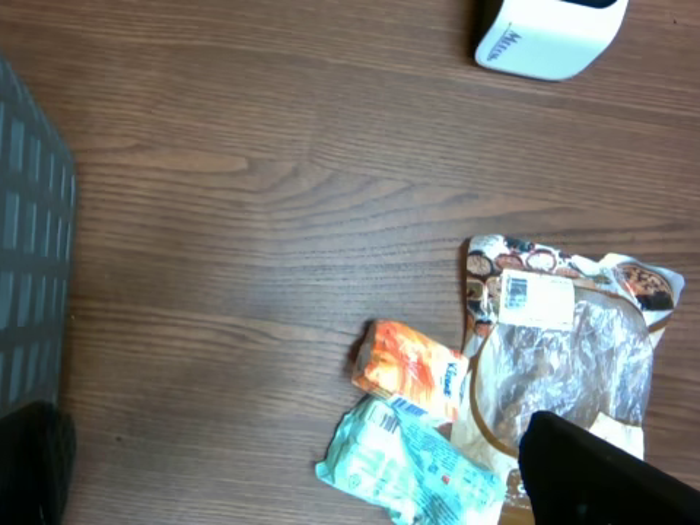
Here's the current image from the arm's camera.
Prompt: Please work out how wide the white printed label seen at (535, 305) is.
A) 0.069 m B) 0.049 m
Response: B) 0.049 m

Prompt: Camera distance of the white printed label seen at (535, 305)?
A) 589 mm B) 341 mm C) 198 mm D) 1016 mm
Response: B) 341 mm

